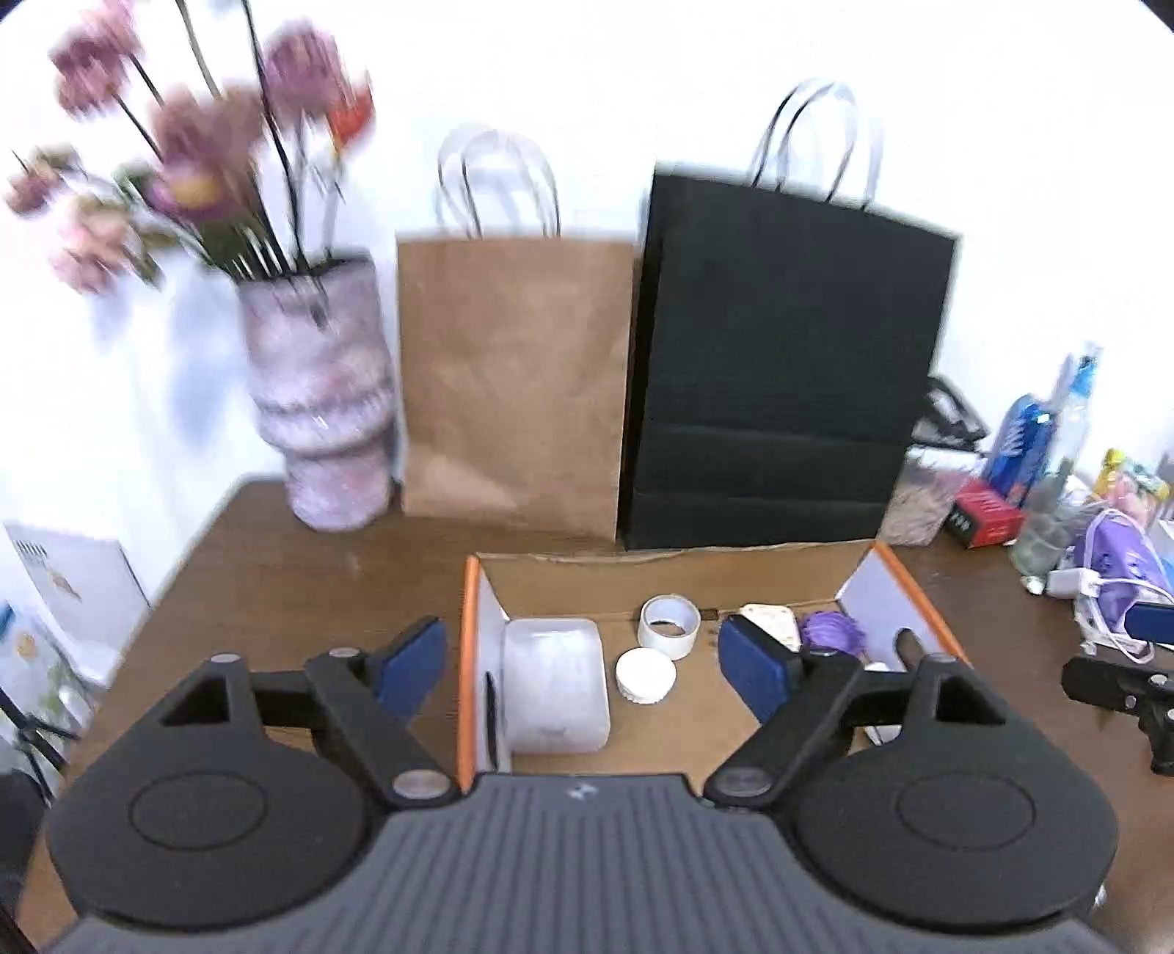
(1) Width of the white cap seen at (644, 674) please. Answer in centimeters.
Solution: 4.2
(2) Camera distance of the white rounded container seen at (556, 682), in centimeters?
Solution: 32.5
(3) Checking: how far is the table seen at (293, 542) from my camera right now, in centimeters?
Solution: 46.4
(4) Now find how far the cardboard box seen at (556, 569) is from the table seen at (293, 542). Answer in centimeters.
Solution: 26.7
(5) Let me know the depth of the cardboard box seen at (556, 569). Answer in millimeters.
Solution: 385
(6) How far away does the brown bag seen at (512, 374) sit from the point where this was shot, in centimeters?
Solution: 44.9
